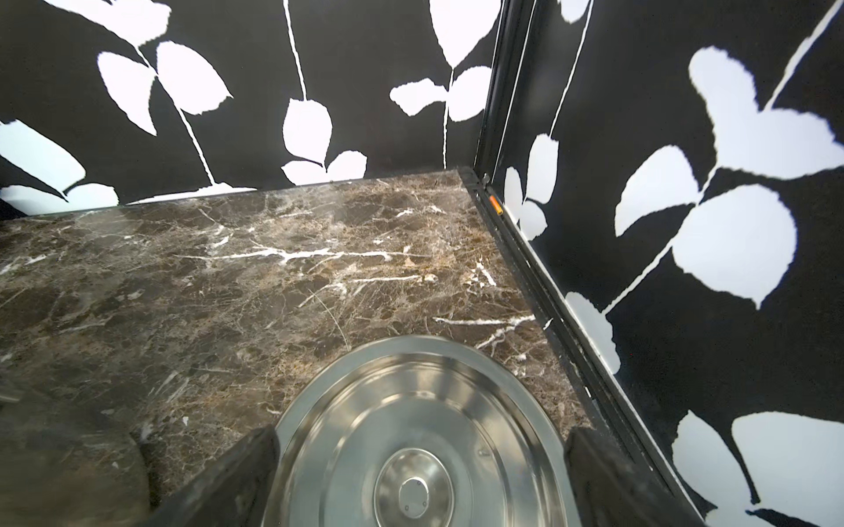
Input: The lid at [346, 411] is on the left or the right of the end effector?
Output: left
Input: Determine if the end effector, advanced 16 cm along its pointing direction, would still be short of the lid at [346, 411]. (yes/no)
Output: no
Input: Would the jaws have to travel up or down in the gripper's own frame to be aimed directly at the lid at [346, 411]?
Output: down
